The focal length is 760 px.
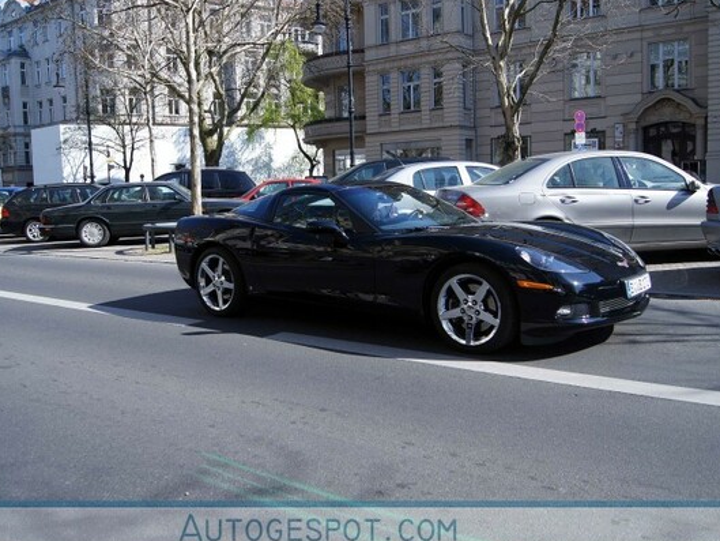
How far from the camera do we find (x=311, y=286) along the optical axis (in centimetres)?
694

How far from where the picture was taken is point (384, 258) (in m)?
6.34

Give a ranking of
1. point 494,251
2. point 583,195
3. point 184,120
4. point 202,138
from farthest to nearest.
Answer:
point 184,120, point 202,138, point 583,195, point 494,251

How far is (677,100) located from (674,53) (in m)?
2.18

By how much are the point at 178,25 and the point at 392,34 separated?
1480 centimetres

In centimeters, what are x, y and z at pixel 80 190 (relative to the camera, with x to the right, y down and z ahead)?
(-785, -226, 2125)

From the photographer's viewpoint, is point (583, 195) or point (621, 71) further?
point (621, 71)

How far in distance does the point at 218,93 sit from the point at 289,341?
81.5 feet

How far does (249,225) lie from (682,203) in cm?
576

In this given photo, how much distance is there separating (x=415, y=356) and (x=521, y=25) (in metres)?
33.7

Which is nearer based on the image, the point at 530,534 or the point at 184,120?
the point at 530,534

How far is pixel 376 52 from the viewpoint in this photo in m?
40.4

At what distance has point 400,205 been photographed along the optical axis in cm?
689

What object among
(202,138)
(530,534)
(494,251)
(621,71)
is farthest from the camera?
(621,71)

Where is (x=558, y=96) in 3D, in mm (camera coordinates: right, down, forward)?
(9364, -8216, 35996)

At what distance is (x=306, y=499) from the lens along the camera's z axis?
359 centimetres

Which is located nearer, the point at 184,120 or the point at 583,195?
the point at 583,195

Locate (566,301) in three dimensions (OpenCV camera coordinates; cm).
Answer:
(148, 22, 550)

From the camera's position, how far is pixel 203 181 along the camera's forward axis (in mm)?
21657

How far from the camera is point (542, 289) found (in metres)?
5.53

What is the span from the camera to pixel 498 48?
19.4 metres

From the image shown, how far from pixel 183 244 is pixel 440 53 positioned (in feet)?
105

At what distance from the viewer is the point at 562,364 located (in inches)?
225
